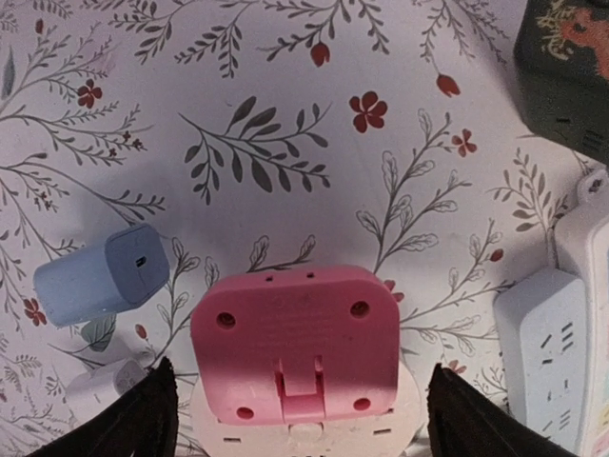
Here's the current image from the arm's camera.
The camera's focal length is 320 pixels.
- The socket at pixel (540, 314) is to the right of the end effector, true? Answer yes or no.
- Yes
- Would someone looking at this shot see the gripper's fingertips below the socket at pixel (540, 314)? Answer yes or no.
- Yes.
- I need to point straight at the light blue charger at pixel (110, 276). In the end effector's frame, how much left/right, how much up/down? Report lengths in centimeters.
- To line the gripper up with the light blue charger at pixel (110, 276) in its own frame, it should move 6.2 cm left and 3.2 cm up.
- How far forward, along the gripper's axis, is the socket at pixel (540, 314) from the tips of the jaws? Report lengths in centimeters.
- The along-axis distance from the fingertips to the socket at pixel (540, 314) works out to 2.3 cm.
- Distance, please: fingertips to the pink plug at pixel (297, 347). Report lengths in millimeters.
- The pink plug at pixel (297, 347) lies roughly 15 mm from the fingertips.
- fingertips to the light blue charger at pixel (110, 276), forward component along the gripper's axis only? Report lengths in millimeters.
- Projected onto the approach axis, the distance from the fingertips to the light blue charger at pixel (110, 276) comes to 13 mm.
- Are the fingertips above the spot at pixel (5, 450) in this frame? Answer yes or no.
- Yes.
